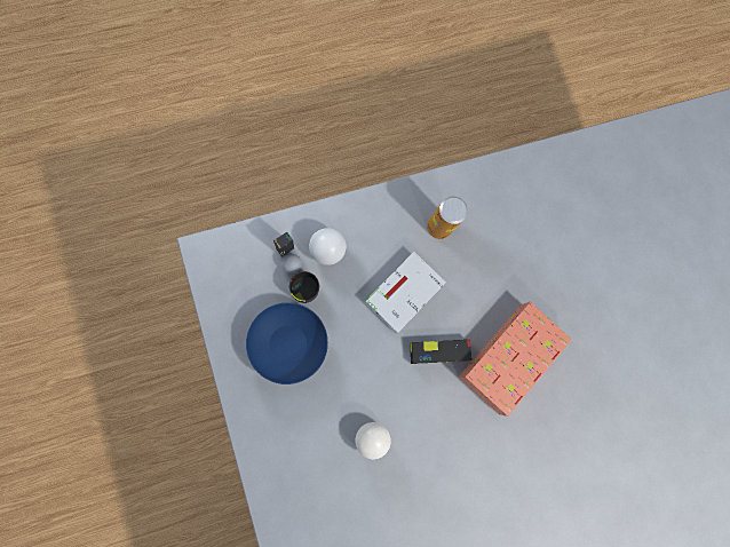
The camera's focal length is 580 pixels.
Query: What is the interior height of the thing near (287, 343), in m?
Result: Approximately 0.041 meters
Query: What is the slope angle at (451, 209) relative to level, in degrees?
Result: Approximately 0 degrees
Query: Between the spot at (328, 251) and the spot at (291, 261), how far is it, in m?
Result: Approximately 0.080 meters
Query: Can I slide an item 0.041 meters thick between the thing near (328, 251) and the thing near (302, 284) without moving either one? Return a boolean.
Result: False
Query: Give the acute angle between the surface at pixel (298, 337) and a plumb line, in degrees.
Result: Approximately 89 degrees
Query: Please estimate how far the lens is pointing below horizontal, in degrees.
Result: Approximately 79 degrees
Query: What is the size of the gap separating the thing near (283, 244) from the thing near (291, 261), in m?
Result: Approximately 0.007 meters
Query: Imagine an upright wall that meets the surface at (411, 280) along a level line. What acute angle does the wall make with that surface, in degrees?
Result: Approximately 90 degrees
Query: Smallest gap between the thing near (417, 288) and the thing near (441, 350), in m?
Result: Approximately 0.032 meters
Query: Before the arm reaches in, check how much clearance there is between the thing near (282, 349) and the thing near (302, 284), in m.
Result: Approximately 0.007 meters
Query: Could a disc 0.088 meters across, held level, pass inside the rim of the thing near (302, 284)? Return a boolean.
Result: False
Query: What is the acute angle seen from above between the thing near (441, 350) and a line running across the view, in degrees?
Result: Approximately 3 degrees
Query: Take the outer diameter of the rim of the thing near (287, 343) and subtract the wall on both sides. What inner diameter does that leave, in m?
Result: Approximately 0.151 meters
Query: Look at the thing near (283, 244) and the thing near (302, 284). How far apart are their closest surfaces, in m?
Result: Approximately 0.051 meters
